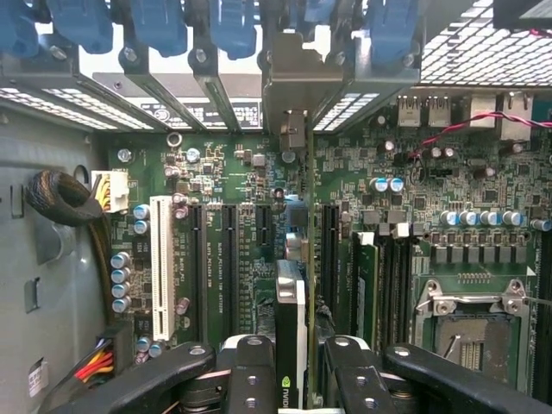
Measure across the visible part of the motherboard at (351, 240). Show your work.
True span ~ 27.4 cm
Edge pixels: (112, 222), (540, 255)
Apparent span = sqrt((540 - 112)**2 + (255 - 222)**2) = 429 px
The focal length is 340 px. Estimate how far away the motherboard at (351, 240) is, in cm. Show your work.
Distance = focal length * true span / apparent span = 340 * 27.4 / 429 = 21.7 cm
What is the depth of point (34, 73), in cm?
9.8
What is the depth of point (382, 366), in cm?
10.0
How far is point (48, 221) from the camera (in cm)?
16.1
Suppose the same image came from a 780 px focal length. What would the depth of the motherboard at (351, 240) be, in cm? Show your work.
Distance = focal length * true span / apparent span = 780 * 27.4 / 429 = 49.8 cm
